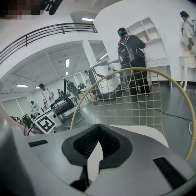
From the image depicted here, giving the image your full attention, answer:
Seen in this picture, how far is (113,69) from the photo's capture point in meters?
1.815

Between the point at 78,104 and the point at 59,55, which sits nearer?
the point at 78,104

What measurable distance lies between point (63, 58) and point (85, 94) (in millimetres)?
3774

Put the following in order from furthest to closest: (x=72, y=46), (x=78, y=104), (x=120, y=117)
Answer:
(x=72, y=46) → (x=120, y=117) → (x=78, y=104)

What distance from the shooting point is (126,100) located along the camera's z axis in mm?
1357

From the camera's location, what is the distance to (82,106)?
2095mm

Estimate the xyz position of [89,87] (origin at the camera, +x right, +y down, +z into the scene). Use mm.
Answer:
(-337, -429, 2316)

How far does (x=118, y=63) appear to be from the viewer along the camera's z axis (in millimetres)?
1689

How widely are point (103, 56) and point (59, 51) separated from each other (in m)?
3.761

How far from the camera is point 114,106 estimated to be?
1.335 metres

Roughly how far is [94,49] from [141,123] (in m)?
4.632

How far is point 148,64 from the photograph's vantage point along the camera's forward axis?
95.0cm

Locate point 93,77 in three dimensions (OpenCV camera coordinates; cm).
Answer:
(-13.3, -60.0, 166.1)

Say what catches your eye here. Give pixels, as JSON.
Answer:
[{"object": "seat", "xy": [145, 134]}]

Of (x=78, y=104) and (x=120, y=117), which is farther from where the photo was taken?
(x=120, y=117)

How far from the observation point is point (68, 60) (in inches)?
108.11

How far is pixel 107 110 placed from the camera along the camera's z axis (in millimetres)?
1330

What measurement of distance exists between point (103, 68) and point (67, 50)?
2.595 metres
